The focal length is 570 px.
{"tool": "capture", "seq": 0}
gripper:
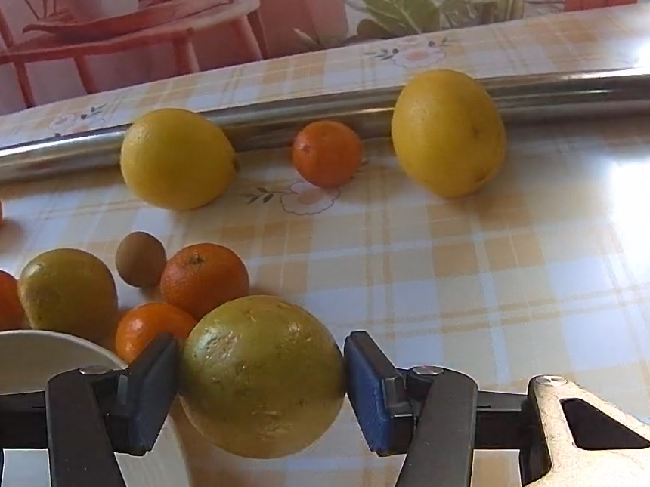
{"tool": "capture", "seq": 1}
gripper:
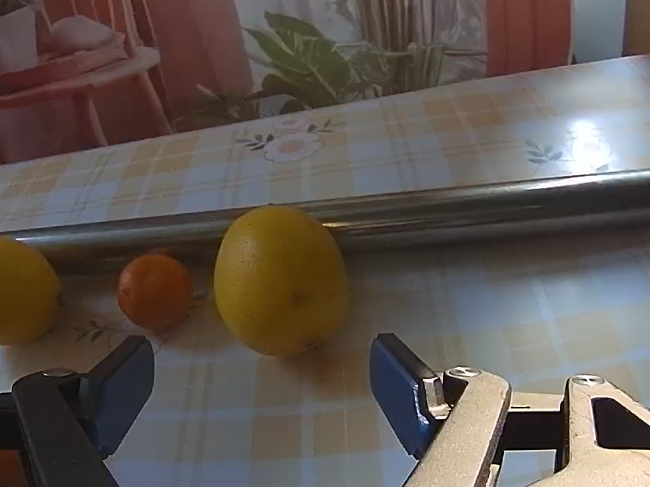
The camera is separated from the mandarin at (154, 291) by twenty-five centimetres.
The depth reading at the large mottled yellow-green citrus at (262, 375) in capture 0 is twelve centimetres.
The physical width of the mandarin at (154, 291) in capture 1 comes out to four centimetres.
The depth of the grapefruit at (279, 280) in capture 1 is twenty centimetres.
